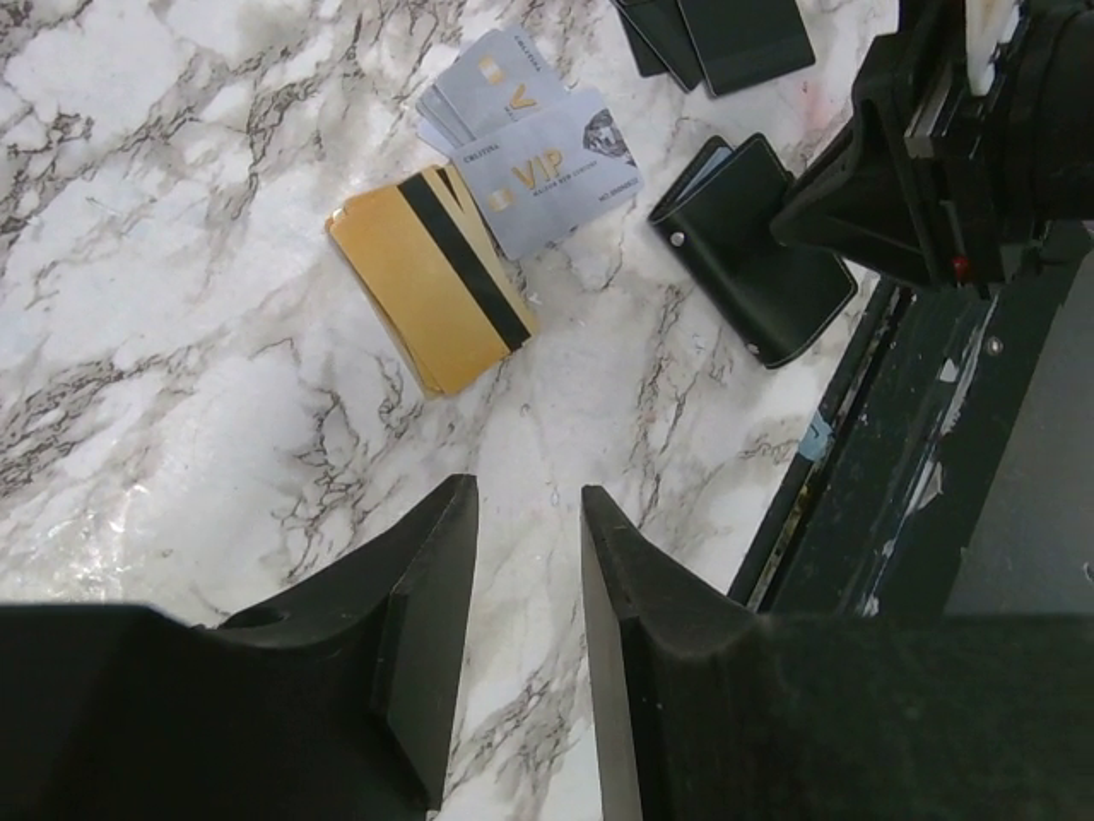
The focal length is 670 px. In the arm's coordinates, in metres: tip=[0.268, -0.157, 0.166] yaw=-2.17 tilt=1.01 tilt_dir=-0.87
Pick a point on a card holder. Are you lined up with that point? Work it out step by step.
Card holder: at (780, 295)
Going straight down, the gripper lands at: (402, 488)
Error right in the picture ≈ 0.189 m
Error up in the picture ≈ 0.097 m
Picture right, in the arm's axes = (cos(yaw), sin(yaw)) = (cos(-2.17), sin(-2.17)) = (-0.564, -0.826)
Picture up, in the arm's axes = (-sin(yaw), cos(yaw)) = (0.826, -0.564)
Move = error right × picture right + error up × picture up = 0.189 × (-0.564, -0.826) + 0.097 × (0.826, -0.564) = (-0.026, -0.211) m
New position = tip + move = (0.268, -0.157) + (-0.026, -0.211) = (0.242, -0.368) m
Length of the move = √((-0.026)² + (-0.211)²) = 0.213 m
Lined up (within 0.02 m)? 0.213 ≥ 0.02, so no
